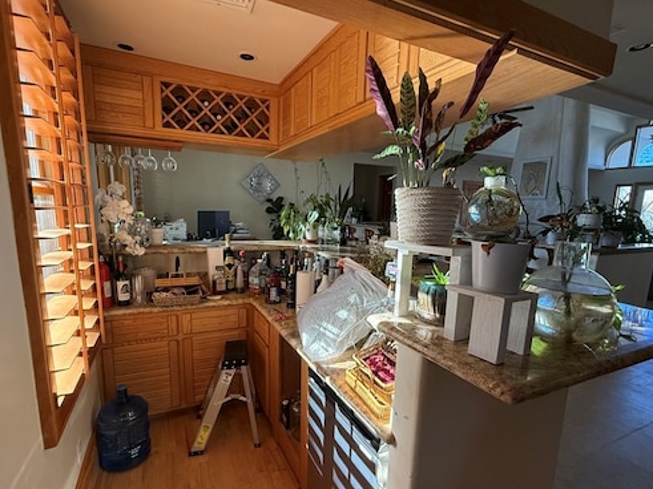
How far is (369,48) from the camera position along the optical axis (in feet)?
5.12

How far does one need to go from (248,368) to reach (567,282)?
182 centimetres

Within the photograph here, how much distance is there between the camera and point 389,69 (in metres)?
1.42

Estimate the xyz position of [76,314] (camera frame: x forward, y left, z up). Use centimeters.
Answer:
(157, 115, -33)

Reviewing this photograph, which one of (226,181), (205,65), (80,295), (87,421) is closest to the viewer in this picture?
(80,295)

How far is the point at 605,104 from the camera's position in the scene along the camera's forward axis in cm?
303

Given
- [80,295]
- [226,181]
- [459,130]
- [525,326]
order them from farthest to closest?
1. [226,181]
2. [459,130]
3. [80,295]
4. [525,326]

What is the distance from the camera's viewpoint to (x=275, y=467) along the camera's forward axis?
1.92 m

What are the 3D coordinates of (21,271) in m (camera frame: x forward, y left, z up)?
(1.11, 0.99, -0.09)

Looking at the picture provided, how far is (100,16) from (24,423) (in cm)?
182

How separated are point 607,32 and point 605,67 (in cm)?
13

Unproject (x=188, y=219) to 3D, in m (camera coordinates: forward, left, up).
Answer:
(6.71, 2.68, 0.45)

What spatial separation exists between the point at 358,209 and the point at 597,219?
4.64m

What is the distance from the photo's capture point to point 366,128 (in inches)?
72.8

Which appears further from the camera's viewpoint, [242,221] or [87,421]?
[242,221]

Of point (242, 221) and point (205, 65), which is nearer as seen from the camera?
point (205, 65)

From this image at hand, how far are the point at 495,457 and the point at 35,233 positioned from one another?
1.68 metres

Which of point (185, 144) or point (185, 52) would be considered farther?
point (185, 144)

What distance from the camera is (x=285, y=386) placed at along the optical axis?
2026 mm

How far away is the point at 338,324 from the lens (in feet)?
5.00

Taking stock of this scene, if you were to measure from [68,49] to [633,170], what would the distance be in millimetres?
11220

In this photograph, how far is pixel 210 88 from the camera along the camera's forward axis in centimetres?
239

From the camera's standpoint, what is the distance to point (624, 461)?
1.88 m
